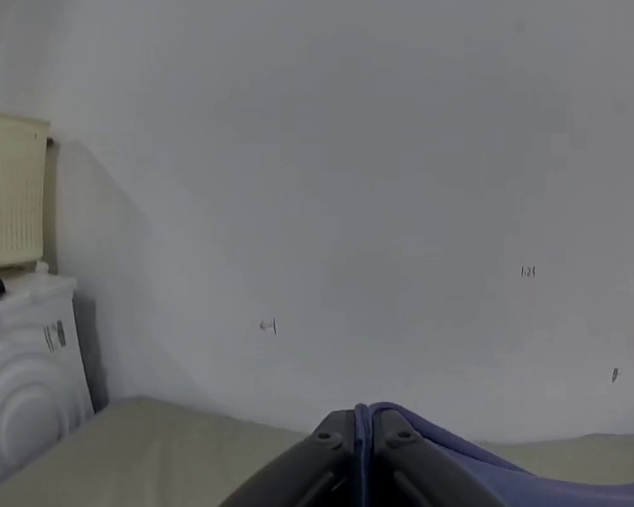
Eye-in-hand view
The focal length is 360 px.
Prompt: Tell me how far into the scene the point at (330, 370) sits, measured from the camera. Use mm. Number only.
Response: 913

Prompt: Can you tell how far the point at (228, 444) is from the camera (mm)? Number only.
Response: 801

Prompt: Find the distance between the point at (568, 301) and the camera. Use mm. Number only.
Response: 762

